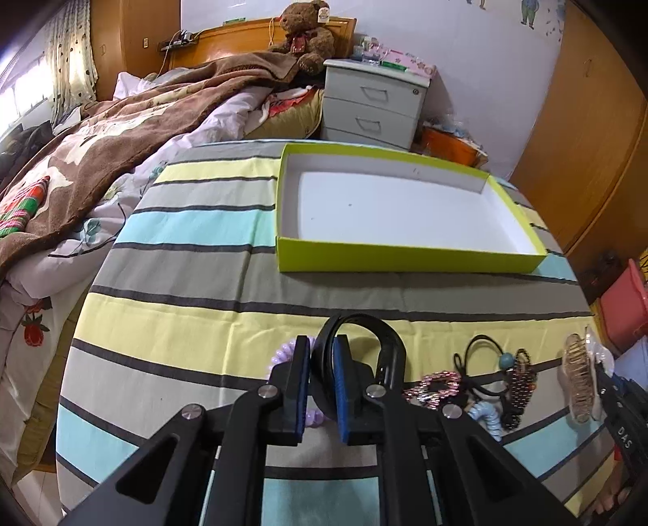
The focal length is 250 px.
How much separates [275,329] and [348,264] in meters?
0.068

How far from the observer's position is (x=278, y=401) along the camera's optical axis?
0.071 metres

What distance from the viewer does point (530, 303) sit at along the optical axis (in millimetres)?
185

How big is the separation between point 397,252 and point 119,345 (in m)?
0.212

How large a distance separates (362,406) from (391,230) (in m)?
0.175

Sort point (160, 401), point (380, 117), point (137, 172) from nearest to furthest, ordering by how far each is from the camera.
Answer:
point (160, 401) → point (137, 172) → point (380, 117)

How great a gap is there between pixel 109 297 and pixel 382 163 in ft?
1.016

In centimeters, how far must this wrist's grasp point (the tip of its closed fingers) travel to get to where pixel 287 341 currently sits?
2.9

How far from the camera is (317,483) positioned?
102mm

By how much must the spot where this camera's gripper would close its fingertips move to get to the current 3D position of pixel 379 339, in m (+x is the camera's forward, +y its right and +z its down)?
(0.013, 0.036, 0.002)

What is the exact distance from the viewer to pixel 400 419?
60mm

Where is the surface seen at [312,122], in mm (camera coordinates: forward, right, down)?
(860, -32, -626)

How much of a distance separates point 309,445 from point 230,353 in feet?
0.239

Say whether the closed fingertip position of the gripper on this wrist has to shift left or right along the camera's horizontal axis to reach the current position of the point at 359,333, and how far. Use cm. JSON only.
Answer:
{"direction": "right", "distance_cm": 2.5}

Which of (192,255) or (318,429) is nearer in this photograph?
(318,429)

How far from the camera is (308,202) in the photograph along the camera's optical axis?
22.7 cm

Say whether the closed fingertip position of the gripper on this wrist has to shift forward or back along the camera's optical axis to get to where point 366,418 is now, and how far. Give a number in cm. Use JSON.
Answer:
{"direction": "back", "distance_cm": 6.4}

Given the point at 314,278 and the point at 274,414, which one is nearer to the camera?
the point at 274,414

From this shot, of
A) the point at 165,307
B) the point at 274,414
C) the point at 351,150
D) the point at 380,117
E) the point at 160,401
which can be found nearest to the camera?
the point at 274,414

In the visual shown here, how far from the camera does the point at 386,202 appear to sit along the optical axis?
23.9cm

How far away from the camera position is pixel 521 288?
19.5cm

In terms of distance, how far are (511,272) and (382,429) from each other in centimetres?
23.6

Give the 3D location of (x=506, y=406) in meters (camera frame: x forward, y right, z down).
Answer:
(0.120, 0.129, 0.089)

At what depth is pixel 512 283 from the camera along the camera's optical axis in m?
0.197

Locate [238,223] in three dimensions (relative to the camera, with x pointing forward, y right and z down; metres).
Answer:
(0.207, -0.072, -0.048)

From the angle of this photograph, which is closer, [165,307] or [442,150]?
[165,307]

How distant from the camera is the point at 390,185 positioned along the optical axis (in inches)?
10.29
